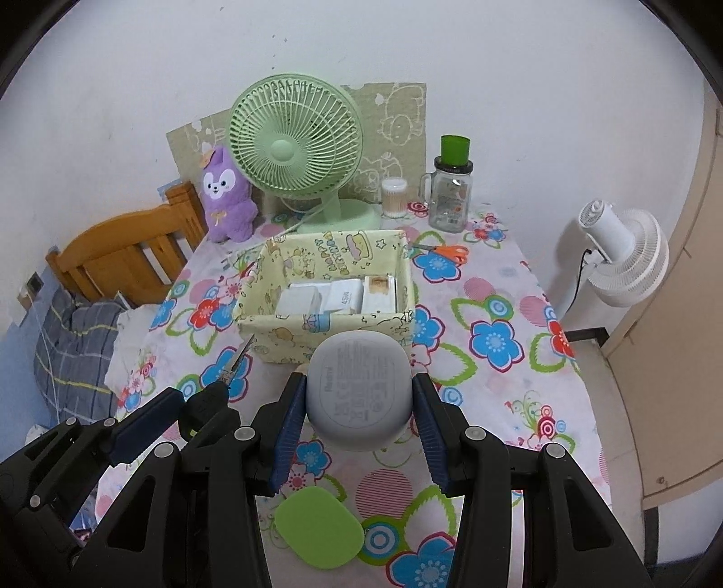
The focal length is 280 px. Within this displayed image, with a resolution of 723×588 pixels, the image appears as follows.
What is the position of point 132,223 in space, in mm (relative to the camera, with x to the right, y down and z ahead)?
(-663, -252, 583)

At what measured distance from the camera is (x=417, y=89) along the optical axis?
0.422 m

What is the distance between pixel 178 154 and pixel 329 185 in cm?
44.6

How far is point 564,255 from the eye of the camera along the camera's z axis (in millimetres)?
711

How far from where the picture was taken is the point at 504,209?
0.620 m

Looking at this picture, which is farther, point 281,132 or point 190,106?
point 190,106

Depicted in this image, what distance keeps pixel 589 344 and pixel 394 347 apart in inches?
60.09

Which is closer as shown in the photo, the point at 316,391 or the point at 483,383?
the point at 316,391

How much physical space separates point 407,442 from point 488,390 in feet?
0.385

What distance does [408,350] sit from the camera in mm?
310

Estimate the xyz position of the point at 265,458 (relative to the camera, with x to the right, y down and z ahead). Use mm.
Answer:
(-27, 43, 70)

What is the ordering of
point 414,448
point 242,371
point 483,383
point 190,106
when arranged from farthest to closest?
point 190,106 → point 242,371 → point 483,383 → point 414,448

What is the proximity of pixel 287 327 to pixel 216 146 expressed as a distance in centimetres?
51.1

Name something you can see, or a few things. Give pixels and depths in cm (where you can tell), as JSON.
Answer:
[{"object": "grey rounded case", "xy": [359, 394], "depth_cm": 10.6}, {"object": "box", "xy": [280, 342], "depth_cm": 30.9}, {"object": "white fan", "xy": [624, 253]}, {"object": "key", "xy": [206, 407], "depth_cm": 12.5}]

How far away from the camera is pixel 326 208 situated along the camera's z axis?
517mm

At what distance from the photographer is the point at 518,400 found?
0.286 meters

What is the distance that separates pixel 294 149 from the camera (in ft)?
1.087

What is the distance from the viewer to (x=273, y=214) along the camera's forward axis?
2.102 ft
